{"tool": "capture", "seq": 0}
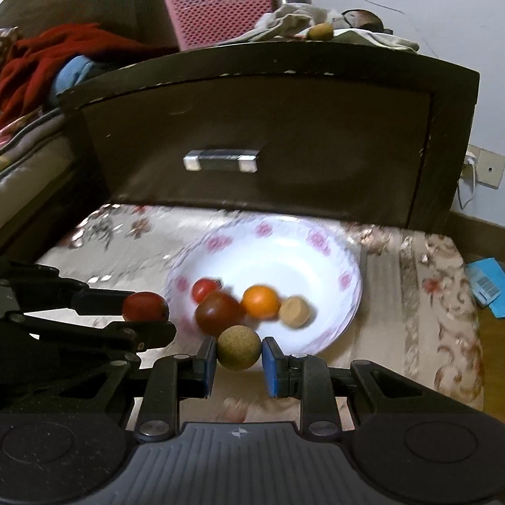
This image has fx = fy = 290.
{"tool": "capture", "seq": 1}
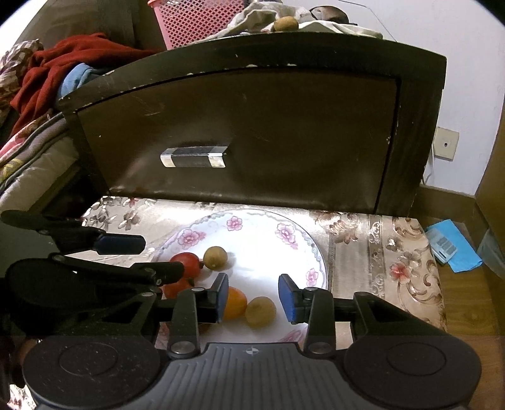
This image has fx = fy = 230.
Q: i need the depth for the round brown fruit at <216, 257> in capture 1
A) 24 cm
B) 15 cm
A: A
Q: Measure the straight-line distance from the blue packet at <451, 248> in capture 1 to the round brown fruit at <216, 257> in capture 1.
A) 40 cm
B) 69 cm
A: B
